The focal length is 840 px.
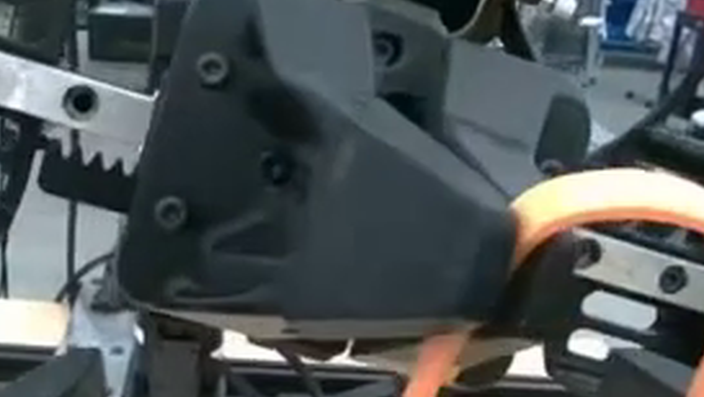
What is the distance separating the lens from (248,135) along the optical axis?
13.4 cm

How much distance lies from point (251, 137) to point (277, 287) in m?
0.026

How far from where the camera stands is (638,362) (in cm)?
10.2

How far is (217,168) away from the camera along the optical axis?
0.134 metres

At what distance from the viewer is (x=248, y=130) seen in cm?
13.4

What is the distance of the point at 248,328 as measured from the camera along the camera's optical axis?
0.129 m

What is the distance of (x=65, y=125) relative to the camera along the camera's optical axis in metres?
0.142

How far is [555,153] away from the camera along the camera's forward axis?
0.149 meters

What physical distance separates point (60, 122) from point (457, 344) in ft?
0.269

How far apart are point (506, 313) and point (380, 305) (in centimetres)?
1.7

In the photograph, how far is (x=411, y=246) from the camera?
9.9 centimetres

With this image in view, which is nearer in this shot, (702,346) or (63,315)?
(702,346)

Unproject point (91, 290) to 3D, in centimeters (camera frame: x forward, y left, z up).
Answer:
(63.3, 20.4, -7.1)

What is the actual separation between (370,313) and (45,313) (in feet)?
1.918

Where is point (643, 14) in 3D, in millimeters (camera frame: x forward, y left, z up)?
(5418, -1799, 1145)

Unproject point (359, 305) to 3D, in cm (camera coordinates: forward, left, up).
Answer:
(10.4, -0.1, -1.3)

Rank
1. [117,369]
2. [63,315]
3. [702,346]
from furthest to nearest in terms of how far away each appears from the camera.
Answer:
[63,315] → [117,369] → [702,346]

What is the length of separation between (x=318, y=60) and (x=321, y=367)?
1.521 ft

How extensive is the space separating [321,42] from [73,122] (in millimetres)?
46

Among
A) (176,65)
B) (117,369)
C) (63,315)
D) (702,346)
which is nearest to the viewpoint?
(176,65)

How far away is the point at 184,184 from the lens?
13.4 cm

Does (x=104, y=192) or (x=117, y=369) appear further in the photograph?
(x=117, y=369)
